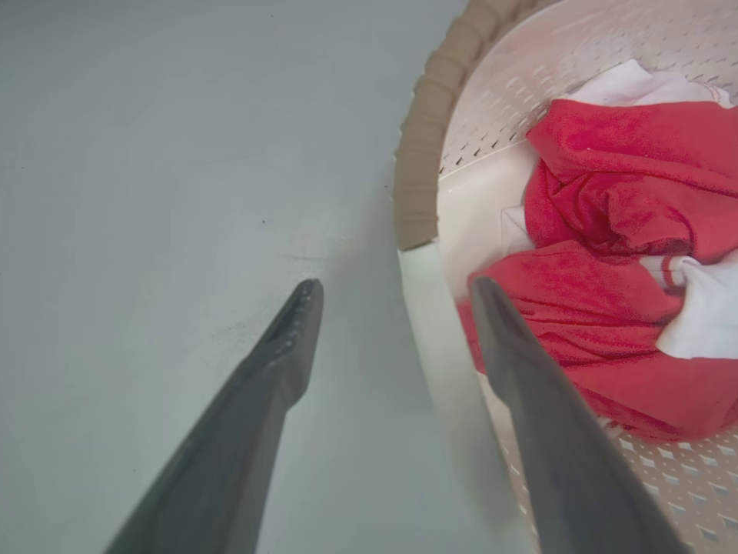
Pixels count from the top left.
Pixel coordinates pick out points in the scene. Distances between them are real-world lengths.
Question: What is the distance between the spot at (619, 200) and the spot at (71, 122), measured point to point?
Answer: 32.8 cm

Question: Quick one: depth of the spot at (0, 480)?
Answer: 25.2 cm

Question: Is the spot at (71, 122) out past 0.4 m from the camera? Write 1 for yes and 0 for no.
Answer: 0

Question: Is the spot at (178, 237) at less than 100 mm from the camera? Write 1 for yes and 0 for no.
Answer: 0

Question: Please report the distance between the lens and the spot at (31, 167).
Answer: 24.3 cm

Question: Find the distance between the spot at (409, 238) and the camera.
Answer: 9.5 cm

